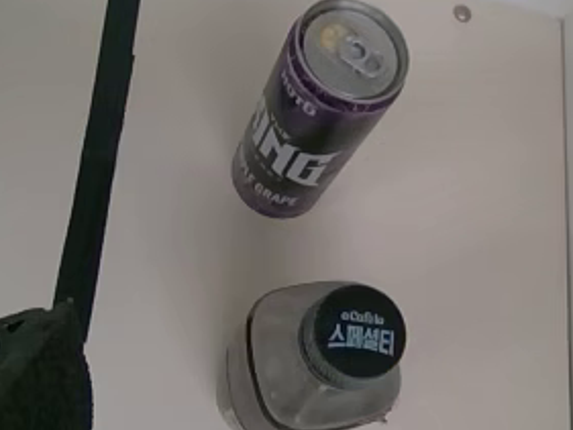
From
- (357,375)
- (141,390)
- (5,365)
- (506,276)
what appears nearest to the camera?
(5,365)

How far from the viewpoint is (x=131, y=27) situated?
1.700 feet

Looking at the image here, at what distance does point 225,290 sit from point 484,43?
0.881 feet

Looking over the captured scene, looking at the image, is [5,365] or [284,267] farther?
[284,267]

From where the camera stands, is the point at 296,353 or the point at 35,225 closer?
the point at 296,353

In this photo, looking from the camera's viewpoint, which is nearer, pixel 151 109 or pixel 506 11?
pixel 151 109

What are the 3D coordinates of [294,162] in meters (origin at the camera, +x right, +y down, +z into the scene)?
(0.005, -0.027, 0.422)

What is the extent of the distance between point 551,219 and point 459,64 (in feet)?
0.422

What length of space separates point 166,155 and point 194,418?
15.5 cm

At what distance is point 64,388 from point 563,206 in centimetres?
50.1

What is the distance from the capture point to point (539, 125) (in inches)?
22.37

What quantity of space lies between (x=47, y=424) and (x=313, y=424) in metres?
0.252

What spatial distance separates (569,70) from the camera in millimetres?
582

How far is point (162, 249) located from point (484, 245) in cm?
20.7

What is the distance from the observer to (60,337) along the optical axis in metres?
0.103

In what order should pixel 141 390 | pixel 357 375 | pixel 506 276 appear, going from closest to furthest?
1. pixel 357 375
2. pixel 141 390
3. pixel 506 276

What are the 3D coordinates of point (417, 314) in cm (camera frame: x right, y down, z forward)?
(8.2, 6.3, 49.7)

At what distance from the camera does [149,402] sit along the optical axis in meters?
0.444

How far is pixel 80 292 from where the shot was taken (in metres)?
0.456

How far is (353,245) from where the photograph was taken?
503 mm

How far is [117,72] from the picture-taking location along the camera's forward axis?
1.659 ft

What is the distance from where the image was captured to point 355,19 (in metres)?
0.376

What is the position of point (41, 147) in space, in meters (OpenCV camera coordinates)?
(-0.134, -0.037, 0.479)
